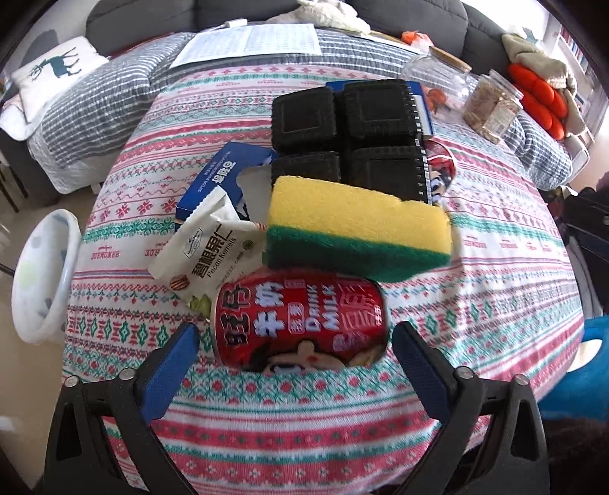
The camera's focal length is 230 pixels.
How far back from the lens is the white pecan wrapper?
Approximately 14.6 cm

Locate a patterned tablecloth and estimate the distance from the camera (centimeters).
495,274, 17.5 cm

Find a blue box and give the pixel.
225,171

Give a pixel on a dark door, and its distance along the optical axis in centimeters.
Dark door not found

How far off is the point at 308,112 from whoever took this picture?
Approximately 13.7 cm

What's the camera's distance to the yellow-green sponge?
Approximately 9.1 cm

